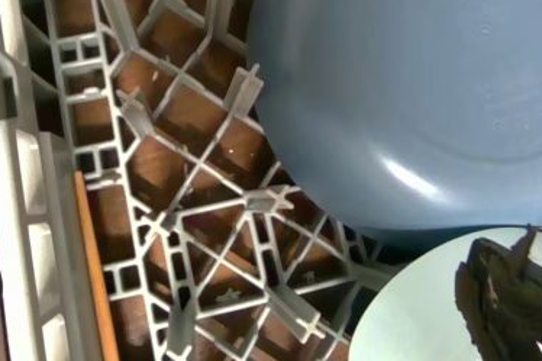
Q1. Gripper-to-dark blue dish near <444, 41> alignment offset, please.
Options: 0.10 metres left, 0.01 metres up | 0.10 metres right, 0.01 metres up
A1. 0.10 metres right, 0.01 metres up

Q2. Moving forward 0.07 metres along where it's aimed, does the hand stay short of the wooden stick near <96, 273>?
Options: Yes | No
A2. Yes

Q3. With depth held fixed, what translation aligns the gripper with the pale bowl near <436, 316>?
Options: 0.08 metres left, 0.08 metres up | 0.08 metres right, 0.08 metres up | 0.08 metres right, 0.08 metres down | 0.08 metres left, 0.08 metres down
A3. 0.08 metres right, 0.08 metres down

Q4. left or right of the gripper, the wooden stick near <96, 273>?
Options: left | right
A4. left

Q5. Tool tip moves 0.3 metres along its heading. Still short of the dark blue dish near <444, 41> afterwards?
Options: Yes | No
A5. No

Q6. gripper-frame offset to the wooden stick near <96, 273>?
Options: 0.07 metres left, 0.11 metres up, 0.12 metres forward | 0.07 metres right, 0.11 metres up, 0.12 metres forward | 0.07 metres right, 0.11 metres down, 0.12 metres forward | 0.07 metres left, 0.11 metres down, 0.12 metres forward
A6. 0.07 metres left, 0.11 metres down, 0.12 metres forward

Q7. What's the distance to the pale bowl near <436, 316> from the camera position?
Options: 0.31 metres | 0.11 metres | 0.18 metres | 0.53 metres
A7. 0.18 metres

